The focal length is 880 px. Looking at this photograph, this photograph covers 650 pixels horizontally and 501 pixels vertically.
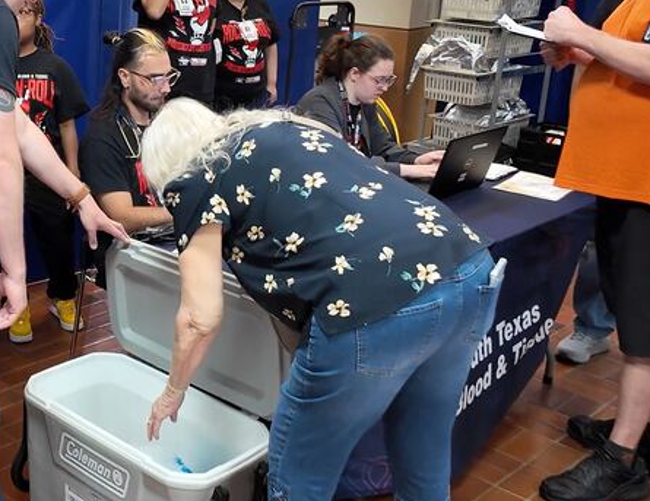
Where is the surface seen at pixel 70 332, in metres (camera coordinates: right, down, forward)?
(-1.00, 0.32, 3.51)

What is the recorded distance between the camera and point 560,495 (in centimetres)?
260

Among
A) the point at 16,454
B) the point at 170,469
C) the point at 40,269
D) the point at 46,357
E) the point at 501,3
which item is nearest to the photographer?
the point at 170,469

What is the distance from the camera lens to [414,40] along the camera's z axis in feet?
17.1

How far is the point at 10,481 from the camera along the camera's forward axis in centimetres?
259

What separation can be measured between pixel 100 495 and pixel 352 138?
150 cm

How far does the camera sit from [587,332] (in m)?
3.56

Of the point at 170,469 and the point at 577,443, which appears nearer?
the point at 170,469

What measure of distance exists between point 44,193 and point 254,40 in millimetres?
1120

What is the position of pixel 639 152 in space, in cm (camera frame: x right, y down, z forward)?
(86, -27, 234)

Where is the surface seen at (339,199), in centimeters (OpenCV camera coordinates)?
(3, -9, 161)

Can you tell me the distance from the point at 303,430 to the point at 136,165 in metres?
1.38

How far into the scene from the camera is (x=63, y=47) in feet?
12.4

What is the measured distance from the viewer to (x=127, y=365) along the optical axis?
2423mm

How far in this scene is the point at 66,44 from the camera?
149 inches

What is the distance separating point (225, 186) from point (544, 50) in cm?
134

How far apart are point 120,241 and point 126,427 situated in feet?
1.63

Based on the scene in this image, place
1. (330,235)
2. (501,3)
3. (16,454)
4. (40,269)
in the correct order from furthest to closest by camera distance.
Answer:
1. (501,3)
2. (40,269)
3. (16,454)
4. (330,235)

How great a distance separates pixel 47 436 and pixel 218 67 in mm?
2005

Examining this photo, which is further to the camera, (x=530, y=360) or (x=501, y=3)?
(x=501, y=3)

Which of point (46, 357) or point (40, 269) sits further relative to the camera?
point (40, 269)

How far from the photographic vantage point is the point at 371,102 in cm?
312

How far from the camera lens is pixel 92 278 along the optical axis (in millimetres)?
3462
